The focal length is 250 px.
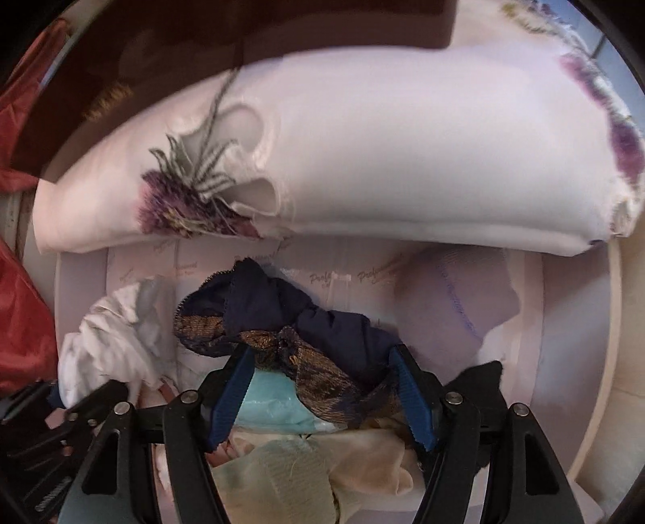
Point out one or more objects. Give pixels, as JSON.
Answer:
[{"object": "black cloth", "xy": [480, 379]}, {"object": "lilac cloth", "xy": [456, 298]}]

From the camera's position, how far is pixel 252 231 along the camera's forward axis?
4.82 inches

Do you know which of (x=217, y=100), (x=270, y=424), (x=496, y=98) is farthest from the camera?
(x=270, y=424)

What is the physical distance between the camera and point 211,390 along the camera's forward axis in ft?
0.24

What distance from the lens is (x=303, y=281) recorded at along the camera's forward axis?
0.633 feet

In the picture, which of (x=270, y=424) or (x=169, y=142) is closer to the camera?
(x=169, y=142)

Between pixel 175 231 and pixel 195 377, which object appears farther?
pixel 195 377

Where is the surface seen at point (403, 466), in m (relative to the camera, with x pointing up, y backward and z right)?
(-0.165, -0.159, 0.071)

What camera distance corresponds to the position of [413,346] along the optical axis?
6.61 inches

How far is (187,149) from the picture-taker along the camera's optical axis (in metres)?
0.09

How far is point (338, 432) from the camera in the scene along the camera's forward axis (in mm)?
176

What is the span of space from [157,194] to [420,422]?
5.93 inches

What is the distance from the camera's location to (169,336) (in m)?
0.20

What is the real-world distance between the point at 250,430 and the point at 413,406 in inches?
5.97

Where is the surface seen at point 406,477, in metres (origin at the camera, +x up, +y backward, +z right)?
(-0.174, -0.152, 0.074)

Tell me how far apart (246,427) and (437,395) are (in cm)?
16.3

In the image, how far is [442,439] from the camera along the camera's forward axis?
5.7cm

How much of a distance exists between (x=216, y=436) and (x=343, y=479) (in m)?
0.15
